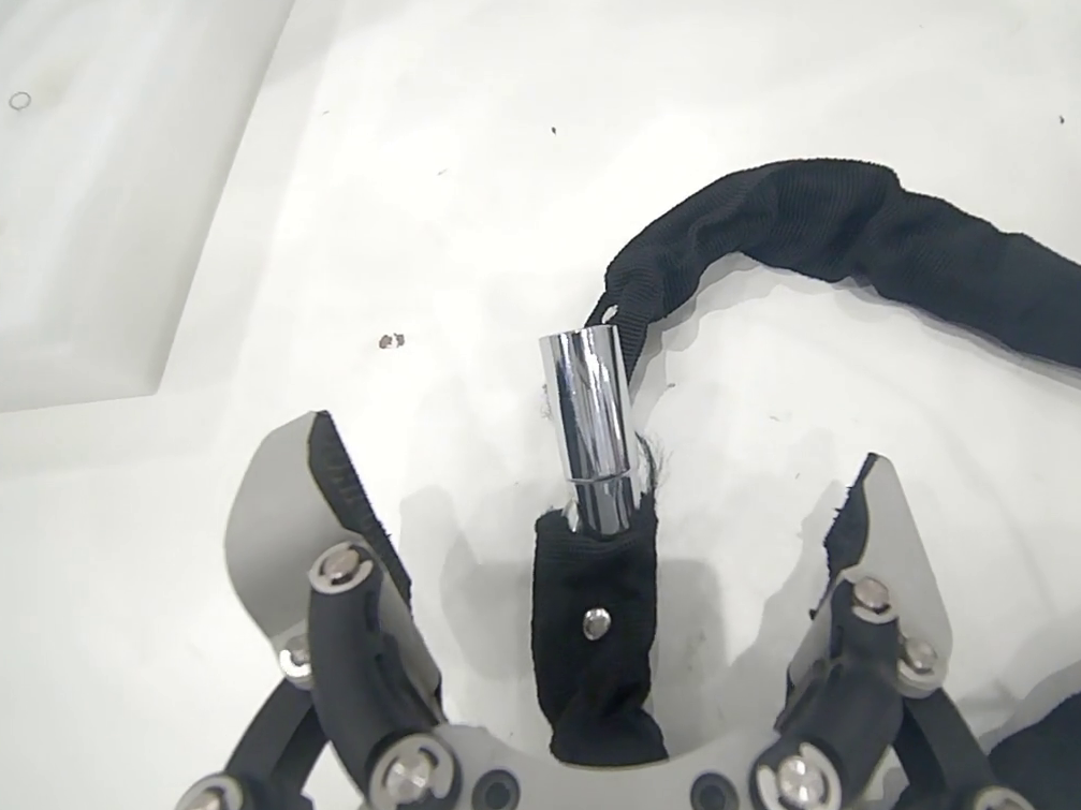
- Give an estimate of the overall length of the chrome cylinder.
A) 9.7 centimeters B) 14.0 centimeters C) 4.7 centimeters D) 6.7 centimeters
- C
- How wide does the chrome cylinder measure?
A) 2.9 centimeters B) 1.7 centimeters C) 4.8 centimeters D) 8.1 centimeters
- B
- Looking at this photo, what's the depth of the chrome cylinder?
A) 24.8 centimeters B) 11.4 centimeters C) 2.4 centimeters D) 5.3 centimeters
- B
